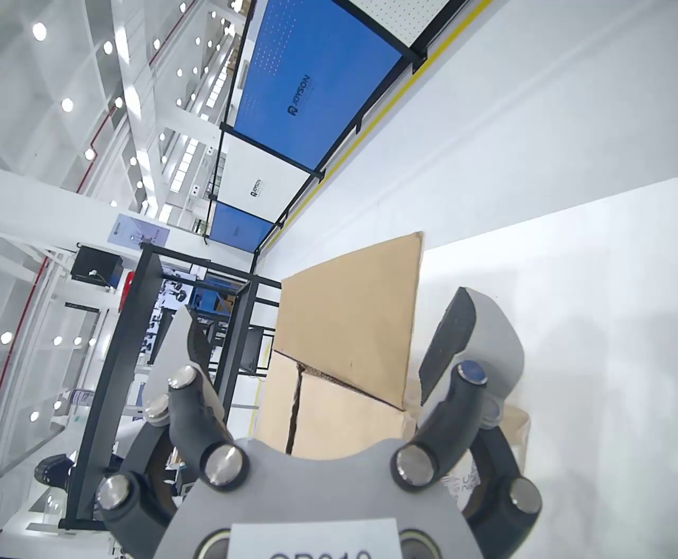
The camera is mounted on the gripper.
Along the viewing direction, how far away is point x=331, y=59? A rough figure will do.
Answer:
It's 184 cm away.
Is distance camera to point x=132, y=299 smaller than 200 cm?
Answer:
yes
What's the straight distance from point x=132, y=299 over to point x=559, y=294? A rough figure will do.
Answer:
It's about 91 cm.
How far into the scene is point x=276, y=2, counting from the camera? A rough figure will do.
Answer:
151 cm from the camera.
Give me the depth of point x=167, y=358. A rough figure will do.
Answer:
It's 9 cm away.
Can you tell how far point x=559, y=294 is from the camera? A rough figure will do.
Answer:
The camera is 23 cm from point x=559, y=294.
